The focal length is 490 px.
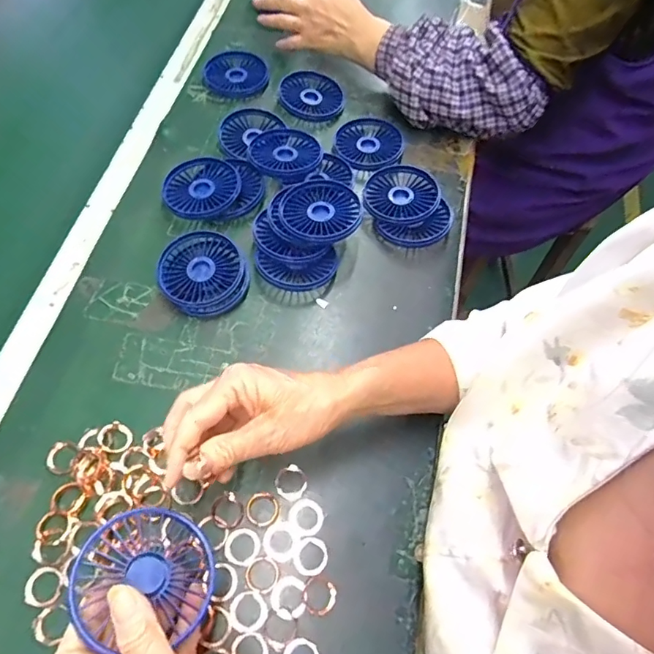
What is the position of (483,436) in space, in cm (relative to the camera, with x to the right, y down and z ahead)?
(10.8, 7.6, 33.9)

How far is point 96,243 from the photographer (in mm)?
541

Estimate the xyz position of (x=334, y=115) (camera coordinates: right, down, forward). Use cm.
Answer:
(1.0, -28.0, 64.9)

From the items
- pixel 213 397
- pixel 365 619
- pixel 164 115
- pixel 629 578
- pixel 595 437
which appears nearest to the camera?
pixel 629 578

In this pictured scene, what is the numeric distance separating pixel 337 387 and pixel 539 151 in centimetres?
52.8

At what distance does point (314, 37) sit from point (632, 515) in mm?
653

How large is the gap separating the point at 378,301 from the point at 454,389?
0.512ft

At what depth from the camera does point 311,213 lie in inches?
20.69

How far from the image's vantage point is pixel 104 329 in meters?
0.49

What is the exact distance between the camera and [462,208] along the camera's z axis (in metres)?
0.59

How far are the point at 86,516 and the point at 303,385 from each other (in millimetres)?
224

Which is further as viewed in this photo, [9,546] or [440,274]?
[440,274]

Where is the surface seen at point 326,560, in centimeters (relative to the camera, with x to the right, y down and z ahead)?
(0.0, 19.4, 40.7)

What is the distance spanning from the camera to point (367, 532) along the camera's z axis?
0.42 metres

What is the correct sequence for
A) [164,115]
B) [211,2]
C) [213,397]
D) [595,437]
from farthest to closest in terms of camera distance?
1. [211,2]
2. [164,115]
3. [213,397]
4. [595,437]

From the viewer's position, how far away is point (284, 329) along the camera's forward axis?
1.661 feet

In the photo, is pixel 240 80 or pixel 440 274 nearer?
pixel 440 274

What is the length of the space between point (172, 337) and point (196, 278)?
6.6 cm

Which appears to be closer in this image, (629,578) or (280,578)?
(629,578)

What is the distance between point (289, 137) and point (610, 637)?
0.56m

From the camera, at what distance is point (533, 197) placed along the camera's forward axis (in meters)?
0.74

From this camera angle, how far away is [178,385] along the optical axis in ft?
1.56

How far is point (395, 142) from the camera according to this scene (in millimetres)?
618
